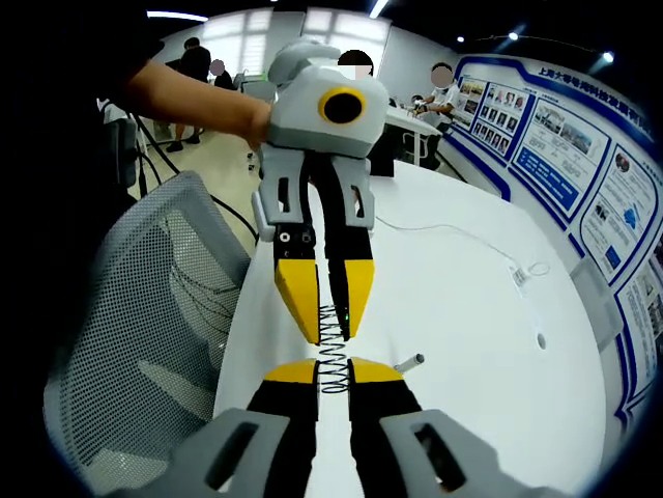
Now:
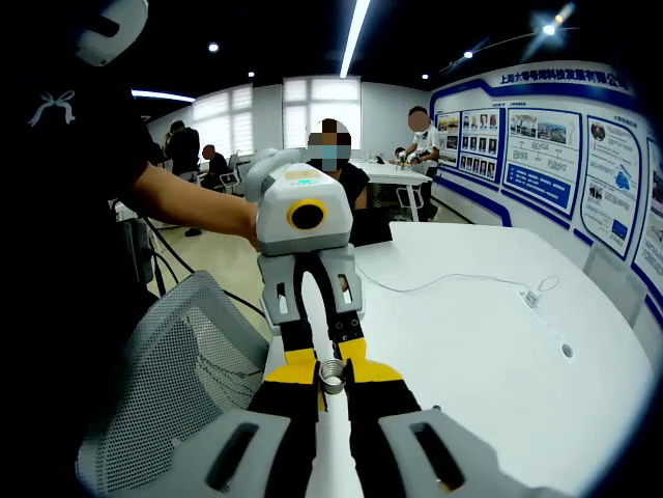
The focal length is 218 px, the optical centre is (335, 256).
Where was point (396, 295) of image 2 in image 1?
[389, 230]
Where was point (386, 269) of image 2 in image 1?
[383, 202]
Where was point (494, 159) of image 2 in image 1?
[510, 137]
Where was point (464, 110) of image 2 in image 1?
[492, 82]
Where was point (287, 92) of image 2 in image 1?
[309, 21]
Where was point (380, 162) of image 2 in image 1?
[392, 104]
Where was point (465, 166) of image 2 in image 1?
[478, 133]
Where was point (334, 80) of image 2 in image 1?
[362, 18]
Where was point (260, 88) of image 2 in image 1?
[280, 13]
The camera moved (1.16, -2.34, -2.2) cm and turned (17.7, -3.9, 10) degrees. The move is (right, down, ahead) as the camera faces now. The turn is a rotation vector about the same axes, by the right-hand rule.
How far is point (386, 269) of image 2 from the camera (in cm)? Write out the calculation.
In image 1: (383, 202)
Lens distortion: small
Without the rotation = (383, 202) rotated by (-17.7, 3.9, -10) degrees = (393, 261)
Parallax in y = 261 - 269 = -8 px, too small to triangulate
Estimated depth ~ 52.4 cm
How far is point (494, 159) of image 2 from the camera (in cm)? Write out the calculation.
In image 1: (510, 137)
Lens distortion: too large to triangulate
Estimated depth ~ 213.4 cm
